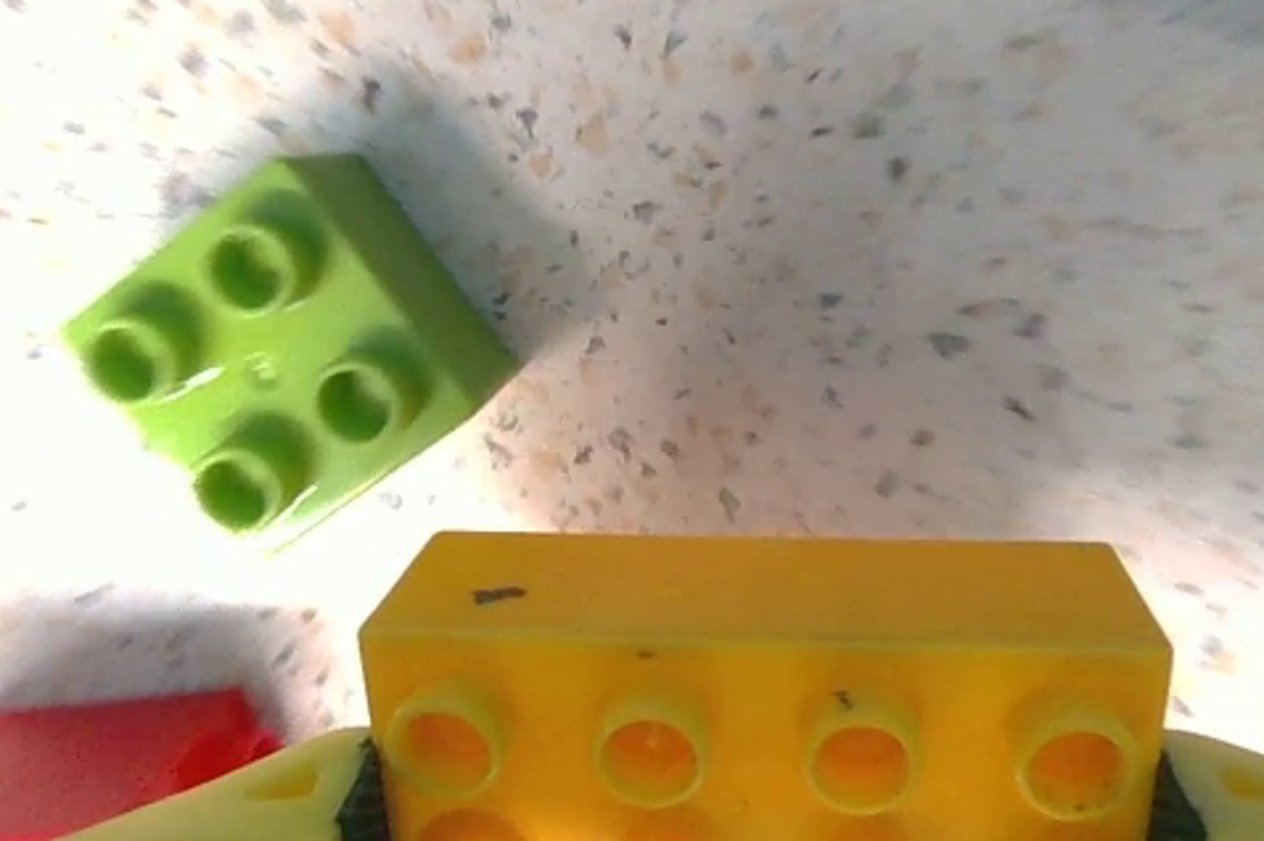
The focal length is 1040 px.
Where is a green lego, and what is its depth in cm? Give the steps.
Location: (289, 347)
Endpoints: (156, 450), (426, 246)
Span in the image = sqrt((426 - 156)**2 + (450 - 246)**2) = 338 px
Actual span ~ 3.5 cm
Distance = focal length * actual span / span in the image = 1040 * 3.5 / 338 = 10.8 cm
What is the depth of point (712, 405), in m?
0.124
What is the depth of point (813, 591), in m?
0.088
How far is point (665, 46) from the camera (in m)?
0.114
